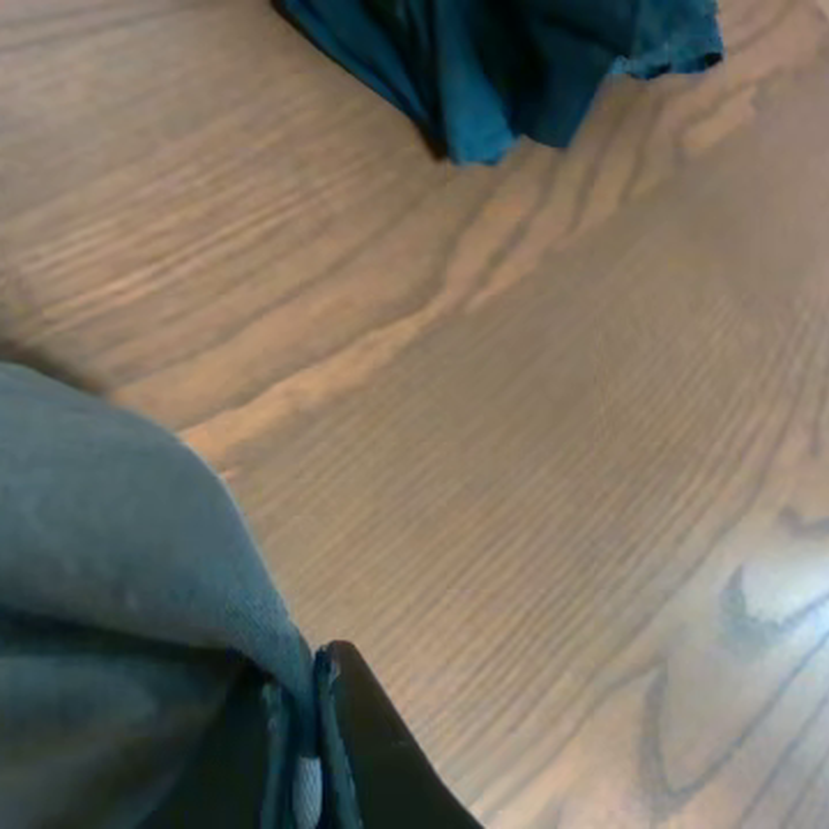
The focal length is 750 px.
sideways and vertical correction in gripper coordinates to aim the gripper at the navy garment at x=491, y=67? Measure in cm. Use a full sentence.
In the gripper's own frame, pointing the fingers straight at the navy garment at x=491, y=67 calls for a shift of 8.7 centimeters right and 6.5 centimeters up.
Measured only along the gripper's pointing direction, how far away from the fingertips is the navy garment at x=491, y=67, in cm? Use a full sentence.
Measured along the approach axis, the fingertips are short of the navy garment at x=491, y=67 by 31.5 centimeters.
